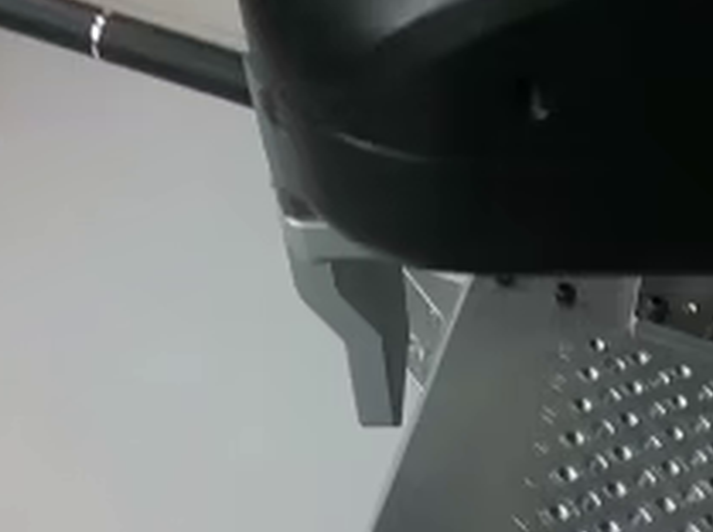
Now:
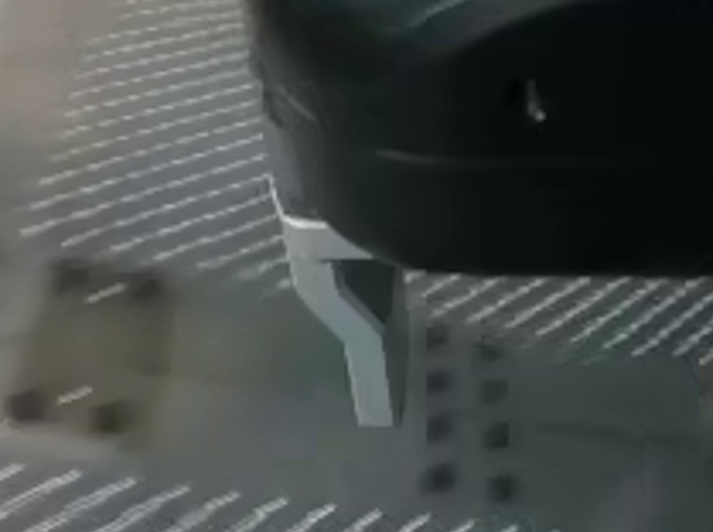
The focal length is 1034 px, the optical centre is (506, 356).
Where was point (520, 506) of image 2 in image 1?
out of view
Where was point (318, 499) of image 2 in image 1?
out of view
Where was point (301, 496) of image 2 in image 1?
out of view
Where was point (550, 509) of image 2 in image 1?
out of view
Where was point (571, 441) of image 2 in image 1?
out of view
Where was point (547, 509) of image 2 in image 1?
out of view
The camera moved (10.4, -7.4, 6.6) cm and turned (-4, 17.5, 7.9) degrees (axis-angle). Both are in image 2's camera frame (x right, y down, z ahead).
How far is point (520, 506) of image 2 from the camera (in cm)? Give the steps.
In image 1: out of view, so can't triangulate
Depth ≈ 46.5 cm
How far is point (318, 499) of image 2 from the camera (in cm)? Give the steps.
In image 1: out of view, so can't triangulate
Depth ≈ 43.0 cm
